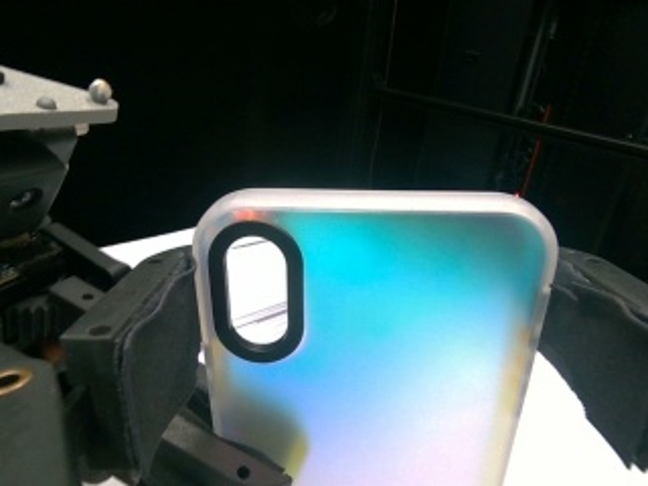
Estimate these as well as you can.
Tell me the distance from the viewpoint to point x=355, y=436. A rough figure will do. It's 100 mm away.
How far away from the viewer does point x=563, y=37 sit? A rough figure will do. It's roughly 1658 mm from the lens.
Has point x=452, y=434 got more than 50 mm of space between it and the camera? yes
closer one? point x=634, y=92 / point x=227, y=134 point x=227, y=134
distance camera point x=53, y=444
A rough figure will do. Estimated at 48 mm.
